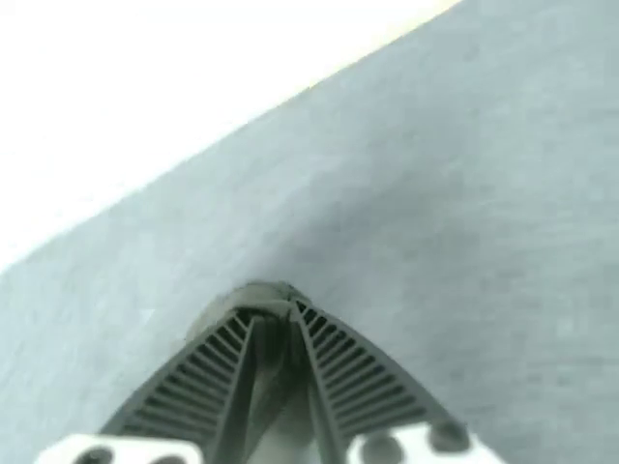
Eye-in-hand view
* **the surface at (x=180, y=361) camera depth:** 100 mm.
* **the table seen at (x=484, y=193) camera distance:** 323 mm.
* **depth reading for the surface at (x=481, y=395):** 279 mm.
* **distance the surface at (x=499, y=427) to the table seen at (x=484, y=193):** 158 mm.
